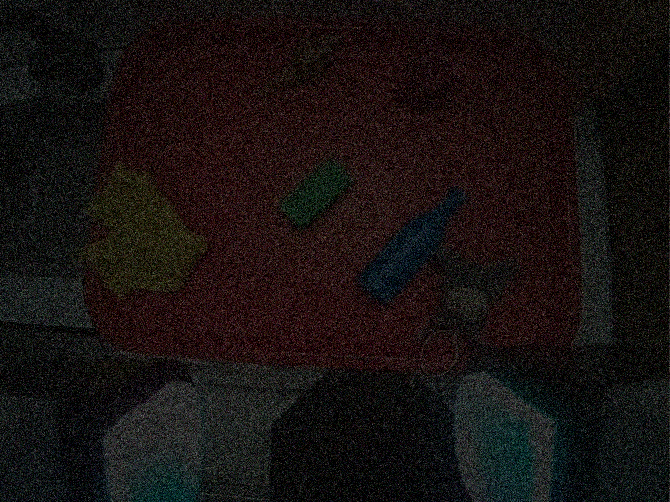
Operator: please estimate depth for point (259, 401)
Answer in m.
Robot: Roughly 0.280 m.
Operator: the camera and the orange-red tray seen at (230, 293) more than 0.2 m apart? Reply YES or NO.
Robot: YES
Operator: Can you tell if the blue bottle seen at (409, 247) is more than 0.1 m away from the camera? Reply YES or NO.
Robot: YES
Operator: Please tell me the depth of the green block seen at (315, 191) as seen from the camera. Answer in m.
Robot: Looks like 0.281 m.
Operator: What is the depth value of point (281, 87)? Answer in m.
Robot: Depth: 0.301 m.
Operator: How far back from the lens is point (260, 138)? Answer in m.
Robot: Roughly 0.297 m from the viewpoint.
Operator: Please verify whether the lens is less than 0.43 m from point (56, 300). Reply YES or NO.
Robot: YES
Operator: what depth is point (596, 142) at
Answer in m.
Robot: Its depth is about 0.297 m.
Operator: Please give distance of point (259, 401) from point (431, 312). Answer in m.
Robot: That's roughly 0.158 m.
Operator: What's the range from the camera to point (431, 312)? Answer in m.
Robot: Looks like 0.277 m.
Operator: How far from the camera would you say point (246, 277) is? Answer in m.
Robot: Close to 0.285 m.
